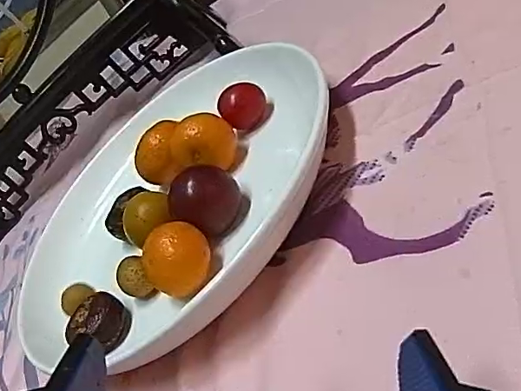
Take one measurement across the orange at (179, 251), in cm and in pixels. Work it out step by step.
Real size ~ 3.7 cm
Endpoints: (160, 290), (192, 226)
Apparent size = sqrt((192 - 160)**2 + (290 - 226)**2) = 72 px
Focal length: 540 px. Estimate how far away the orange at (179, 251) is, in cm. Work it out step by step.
Distance from the camera = focal length * real size / apparent size = 540 * 3.7 / 72 = 27.8 cm
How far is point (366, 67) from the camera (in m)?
0.318
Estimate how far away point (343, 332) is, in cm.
21.3
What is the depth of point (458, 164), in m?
0.225
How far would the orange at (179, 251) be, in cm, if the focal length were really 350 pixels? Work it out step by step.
Distance from the camera = focal length * real size / apparent size = 350 * 3.7 / 72 = 18.0 cm
